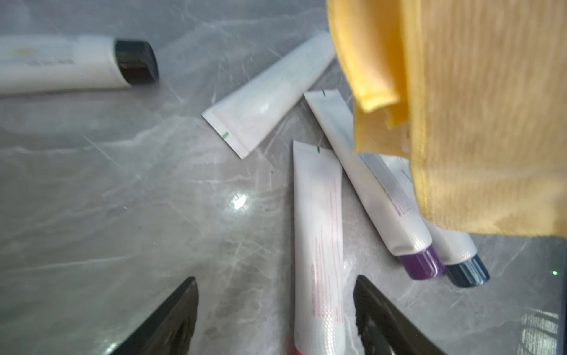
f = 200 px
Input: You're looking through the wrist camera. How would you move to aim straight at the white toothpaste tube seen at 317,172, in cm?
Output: right 3.4 centimeters, up 1.3 centimeters
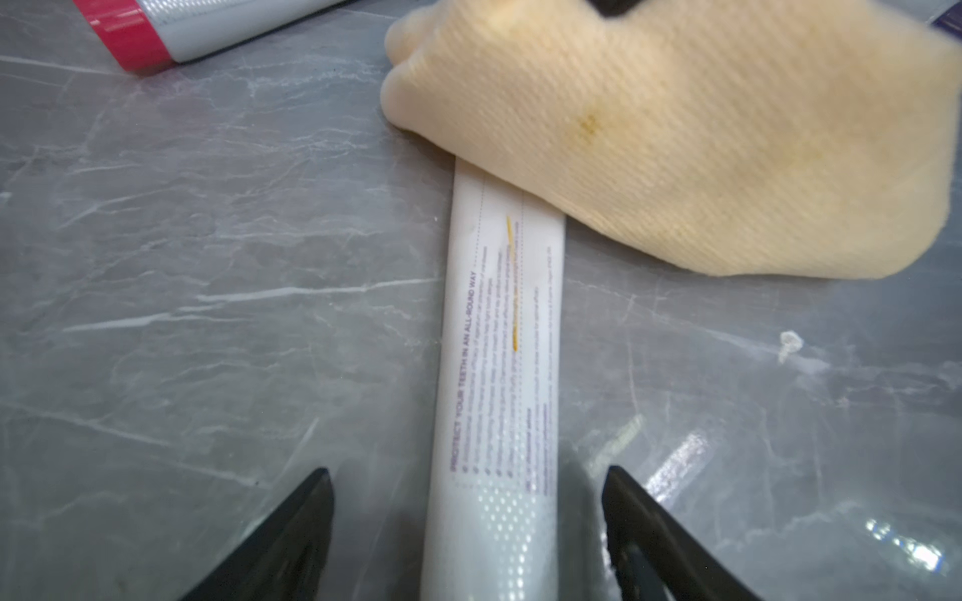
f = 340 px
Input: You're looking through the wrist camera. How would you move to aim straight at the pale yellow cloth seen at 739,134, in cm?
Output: right 6.8 centimeters, up 8.4 centimeters
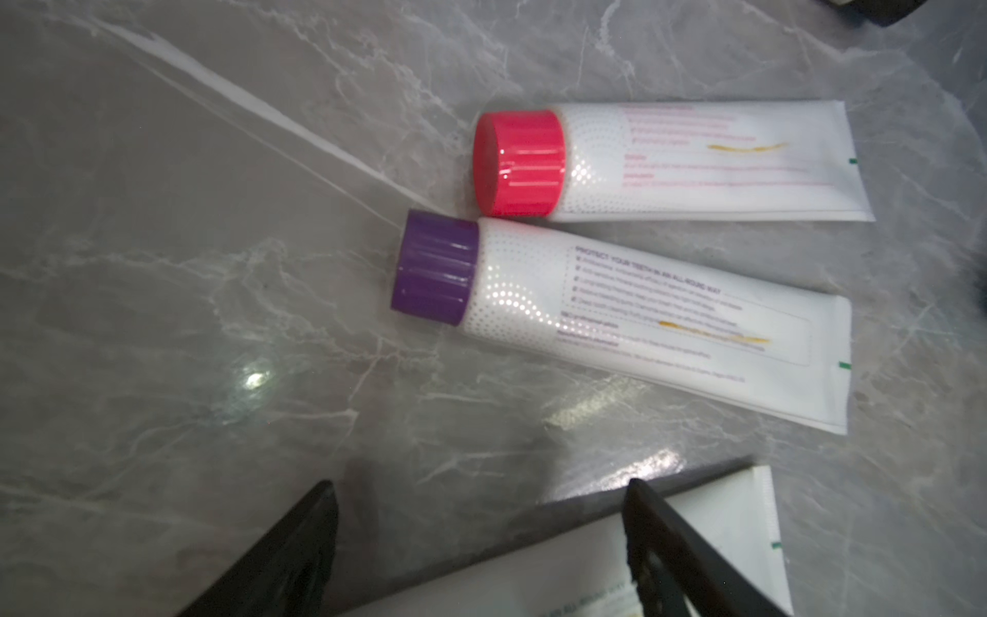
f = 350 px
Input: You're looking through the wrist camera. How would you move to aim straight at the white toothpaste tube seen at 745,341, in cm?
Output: right 8.2 centimeters, up 2.9 centimeters
